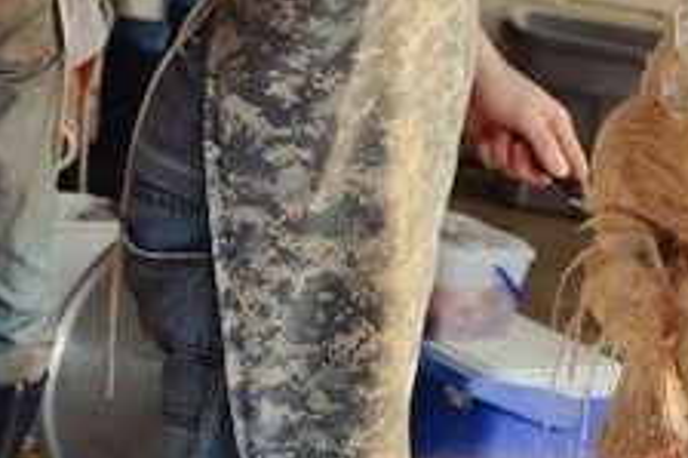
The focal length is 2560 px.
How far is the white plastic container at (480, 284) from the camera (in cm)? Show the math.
Opposite edges: (462, 213), (441, 341)
Actual size ≈ 24.6 cm
Size in pixels = √((462 - 441)² + (341 - 213)²) = 130 px
Depth = focal length · actual size / size in pixels = 2560 · 24.6 / 130 = 484.4 cm
